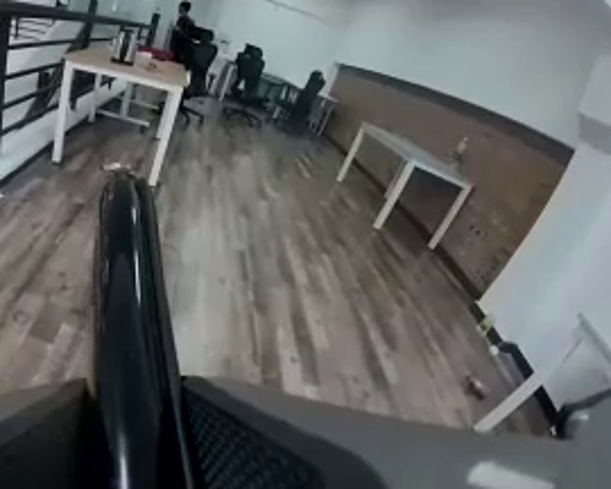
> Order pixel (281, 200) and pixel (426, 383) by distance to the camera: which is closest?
pixel (426, 383)
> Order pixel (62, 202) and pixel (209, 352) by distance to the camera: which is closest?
pixel (209, 352)
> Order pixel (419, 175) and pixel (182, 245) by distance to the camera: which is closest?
pixel (182, 245)
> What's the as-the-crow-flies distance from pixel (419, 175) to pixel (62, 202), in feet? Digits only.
12.2
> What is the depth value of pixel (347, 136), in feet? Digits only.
18.7
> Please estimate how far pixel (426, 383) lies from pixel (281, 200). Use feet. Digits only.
5.8
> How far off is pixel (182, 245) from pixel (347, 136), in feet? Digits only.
14.7
